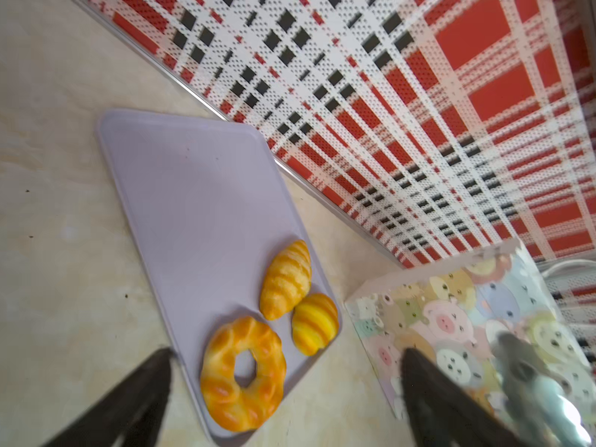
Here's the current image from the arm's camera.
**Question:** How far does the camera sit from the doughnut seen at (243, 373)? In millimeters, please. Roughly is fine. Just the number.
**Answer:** 289

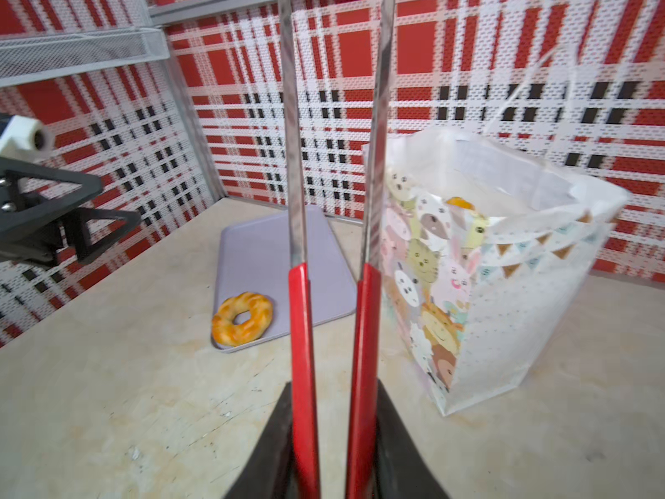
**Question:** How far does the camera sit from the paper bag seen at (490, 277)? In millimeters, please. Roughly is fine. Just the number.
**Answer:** 229

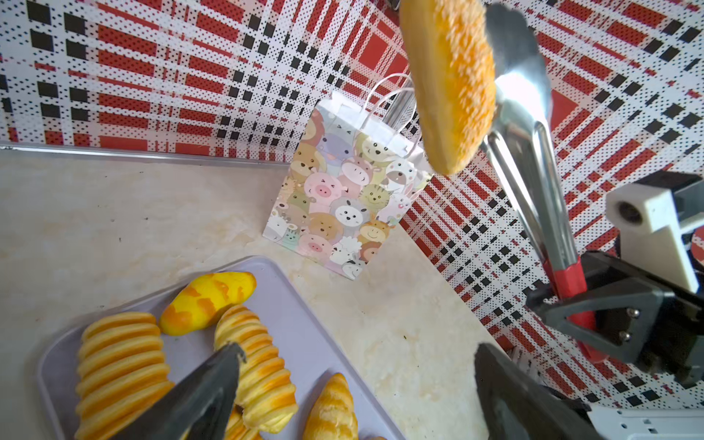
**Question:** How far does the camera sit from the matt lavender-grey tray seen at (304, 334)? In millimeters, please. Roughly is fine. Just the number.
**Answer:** 393

